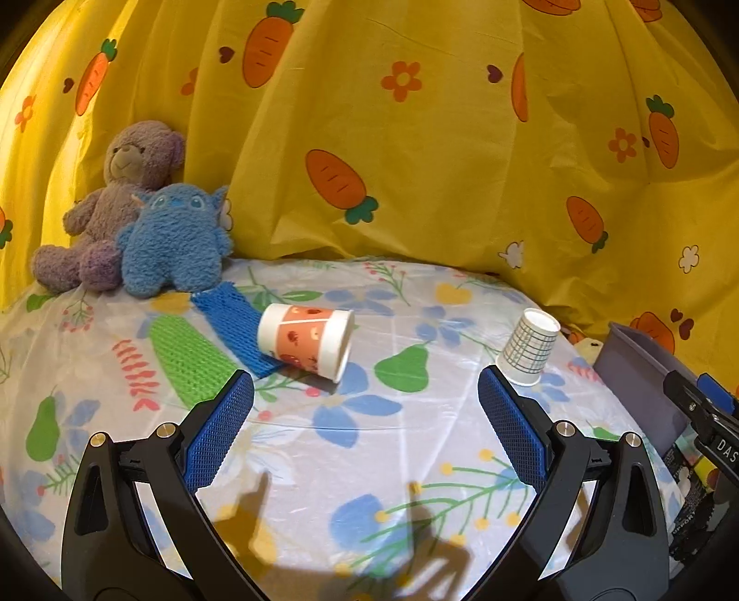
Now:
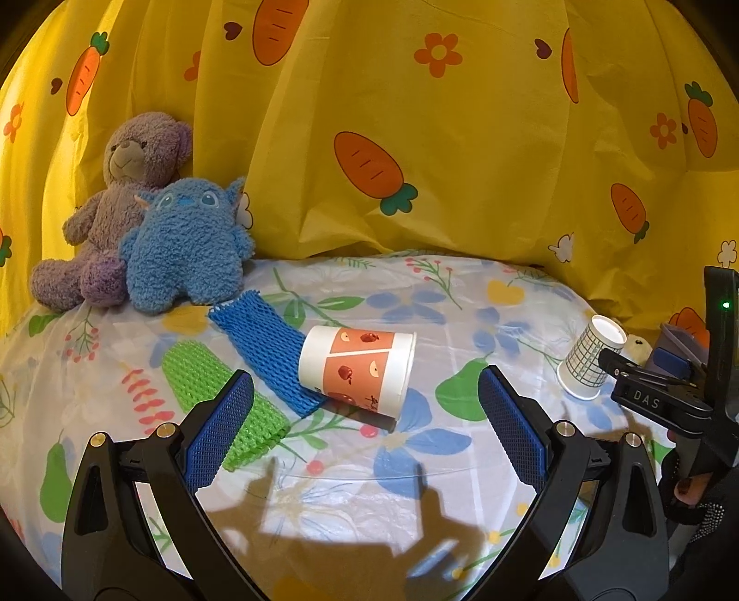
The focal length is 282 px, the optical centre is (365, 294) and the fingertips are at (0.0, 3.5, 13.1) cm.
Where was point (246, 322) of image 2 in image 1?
[221, 306]
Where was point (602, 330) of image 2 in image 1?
[534, 320]
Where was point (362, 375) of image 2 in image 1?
[305, 338]
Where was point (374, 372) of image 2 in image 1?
[314, 336]
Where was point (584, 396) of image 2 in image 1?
[521, 382]
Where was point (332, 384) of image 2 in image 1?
[283, 347]
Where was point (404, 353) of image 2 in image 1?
[339, 323]
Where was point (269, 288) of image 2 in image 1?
[243, 281]
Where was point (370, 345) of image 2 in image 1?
[314, 316]
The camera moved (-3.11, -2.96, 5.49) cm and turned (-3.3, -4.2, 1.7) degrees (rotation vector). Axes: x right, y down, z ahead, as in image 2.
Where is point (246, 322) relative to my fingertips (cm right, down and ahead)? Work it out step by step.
Same point in image 1: (221, 306)
Lens distortion: small
Without the rotation = (221, 306) rotated by (3.3, 4.2, -1.7) degrees = (246, 293)
Shift in y = 293 - 322 = -29 px
Pixels from centre = 293 - 294 = -1 px
Depth = (focal length * move down - pixels from centre * move ahead) / shift = (282 * (-2.96) - (-1) * 5.49) / (-29) = (-834.72 - (-5.49)) / (-29) = -829.23 / (-29) = 28.6 cm
Right of the camera ~ -13.0 cm
Down from the camera ~ 3.1 cm
From the fingertips = (right, down, depth) - fingertips = (-13.0, 3.1, 28.6) - (0.0, 3.5, 13.1) = (-13.0, -0.4, 15.5) cm
Between the fingers? no
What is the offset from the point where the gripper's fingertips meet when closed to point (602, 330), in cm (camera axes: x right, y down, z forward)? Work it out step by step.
Same point in image 1: (534, 320)
Lens distortion: too large to triangulate
Estimated depth ~ 21.1 cm
Right of the camera ~ 24.3 cm
Down from the camera ~ 3.7 cm
From the fingertips = (right, down, depth) - fingertips = (24.3, 3.7, 21.1) - (0.0, 3.5, 13.1) = (24.3, 0.2, 8.0) cm
Between the fingers? no
